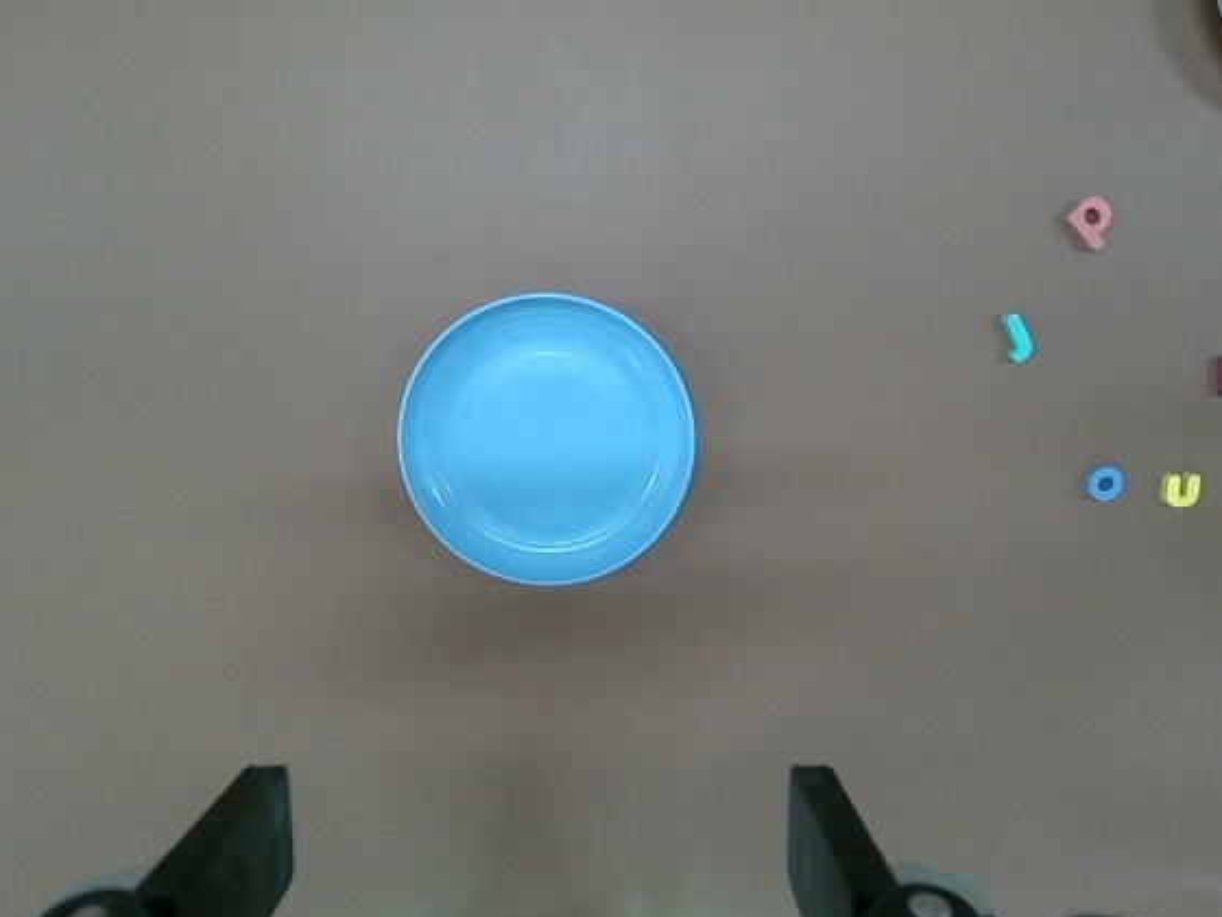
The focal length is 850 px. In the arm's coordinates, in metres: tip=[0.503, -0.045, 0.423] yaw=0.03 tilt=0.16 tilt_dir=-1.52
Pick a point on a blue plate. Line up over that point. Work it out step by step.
Blue plate: pixel (548, 426)
Spot straight below the gripper: (577, 402)
Offset right in the image ≈ -0.021 m
Offset up in the image ≈ -0.016 m
Image right, in the arm's axes = (cos(yaw), sin(yaw)) = (cos(0.03), sin(0.03)) = (1.000, 0.030)
Image up, in the arm's axes = (-sin(yaw), cos(yaw)) = (-0.030, 1.000)
Move = offset right × image right + offset up × image up = -0.021 × (1.000, 0.030) + (-0.016) × (-0.030, 1.000) = (-0.021, -0.017) m
Target = tip + move = (0.503, -0.045) + (-0.021, -0.017) = (0.482, -0.062) m
Distance to move = √((-0.021)² + (-0.017)²) = 0.027 m
Lined up already (within 0.02 m)? 0.027 ≥ 0.02, so no
